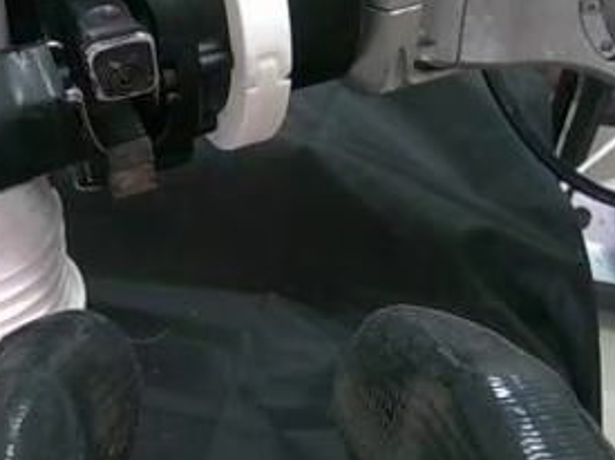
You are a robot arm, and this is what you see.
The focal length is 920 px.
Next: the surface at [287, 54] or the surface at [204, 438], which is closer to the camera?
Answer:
surface at [287, 54]
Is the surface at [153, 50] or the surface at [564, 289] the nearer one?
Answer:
surface at [153, 50]
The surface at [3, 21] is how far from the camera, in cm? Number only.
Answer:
16.5
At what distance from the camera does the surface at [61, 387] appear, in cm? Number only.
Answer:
7.6
